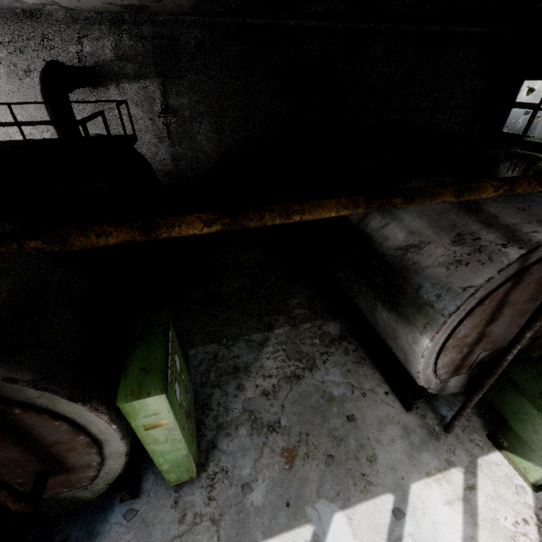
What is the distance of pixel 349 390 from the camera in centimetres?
548

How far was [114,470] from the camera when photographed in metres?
3.47

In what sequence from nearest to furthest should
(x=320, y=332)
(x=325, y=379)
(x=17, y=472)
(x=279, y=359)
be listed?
(x=17, y=472) < (x=325, y=379) < (x=279, y=359) < (x=320, y=332)

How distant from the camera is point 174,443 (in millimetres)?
3525

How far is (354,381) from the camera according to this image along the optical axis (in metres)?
5.64

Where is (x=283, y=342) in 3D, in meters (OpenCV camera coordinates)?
(0.29, 1.71, 6.48)

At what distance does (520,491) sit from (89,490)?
6.23 metres

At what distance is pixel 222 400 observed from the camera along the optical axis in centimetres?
533

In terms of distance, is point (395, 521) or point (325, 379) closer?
point (395, 521)

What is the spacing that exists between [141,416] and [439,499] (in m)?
4.50

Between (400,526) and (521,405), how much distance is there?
2.56m

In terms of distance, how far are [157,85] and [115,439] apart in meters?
12.0

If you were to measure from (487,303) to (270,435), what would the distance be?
13.1ft

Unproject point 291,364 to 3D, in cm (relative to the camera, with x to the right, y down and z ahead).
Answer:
(46, 207, 598)

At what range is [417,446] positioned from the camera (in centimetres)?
465

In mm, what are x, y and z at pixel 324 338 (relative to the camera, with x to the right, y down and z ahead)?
(1305, 1633, 6574)

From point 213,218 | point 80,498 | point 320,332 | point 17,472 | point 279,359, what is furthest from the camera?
point 320,332

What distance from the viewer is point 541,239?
10.6ft

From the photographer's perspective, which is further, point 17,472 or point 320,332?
point 320,332

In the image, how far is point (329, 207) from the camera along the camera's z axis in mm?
1630

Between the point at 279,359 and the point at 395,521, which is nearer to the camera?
the point at 395,521

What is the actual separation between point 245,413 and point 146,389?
9.11 feet

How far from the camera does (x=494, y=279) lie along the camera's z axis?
3354 millimetres
